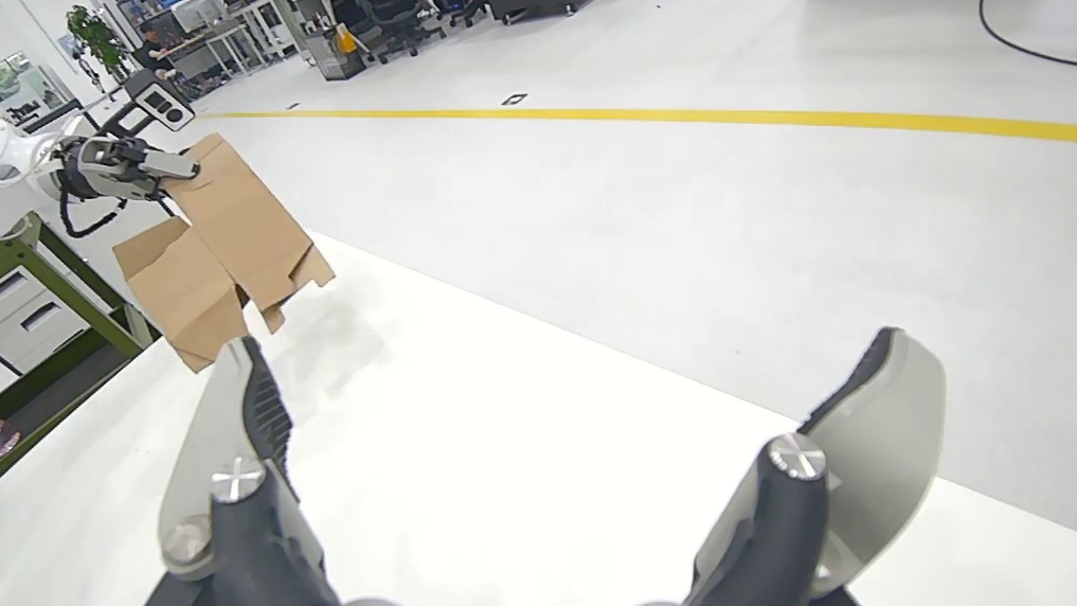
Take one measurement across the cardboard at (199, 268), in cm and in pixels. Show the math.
Real span ≈ 15.7 cm
Opposite edges: (147, 314), (278, 201)
Apparent span = sqrt((278 - 147)^2 + (314 - 201)^2) = 173 px
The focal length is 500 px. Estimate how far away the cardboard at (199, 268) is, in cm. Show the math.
Distance = focal length * real span / apparent span = 500 * 15.7 / 173 = 45.4 cm
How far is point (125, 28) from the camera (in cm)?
429.3
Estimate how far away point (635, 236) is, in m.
1.552
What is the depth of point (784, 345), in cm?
110.6
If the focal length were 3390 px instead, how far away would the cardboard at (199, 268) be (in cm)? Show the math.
Distance = focal length * real span / apparent span = 3390 * 15.7 / 173 = 307.6 cm
